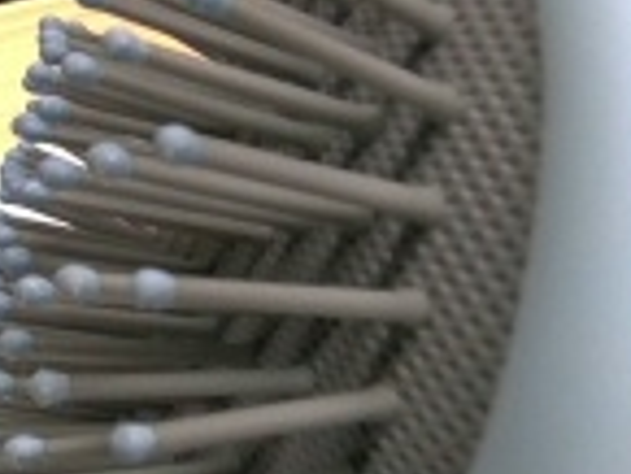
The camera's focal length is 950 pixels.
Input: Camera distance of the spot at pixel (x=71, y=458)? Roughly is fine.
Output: 0.08 m.
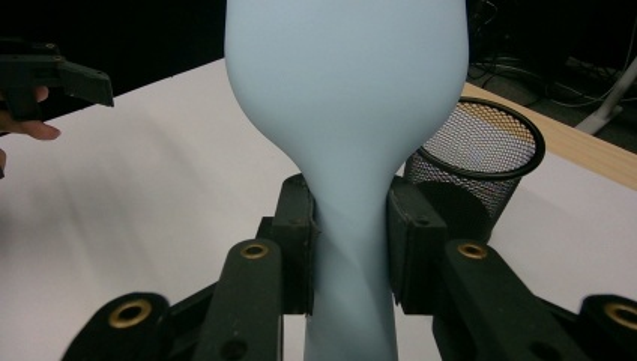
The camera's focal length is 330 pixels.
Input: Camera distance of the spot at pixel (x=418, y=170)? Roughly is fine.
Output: 0.23 m.
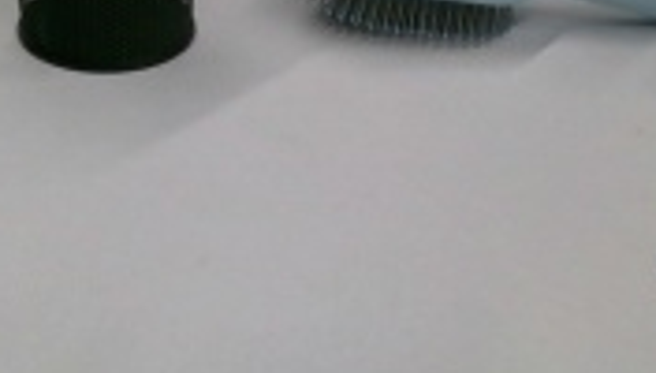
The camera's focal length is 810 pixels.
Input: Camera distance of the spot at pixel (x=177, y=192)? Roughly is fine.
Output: 0.29 m.
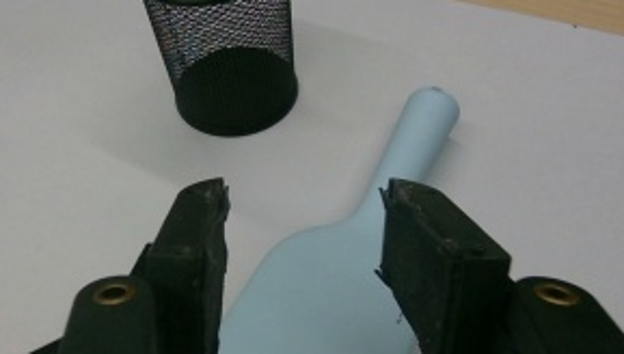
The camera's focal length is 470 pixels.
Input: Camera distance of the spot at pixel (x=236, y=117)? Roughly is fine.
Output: 0.28 m.
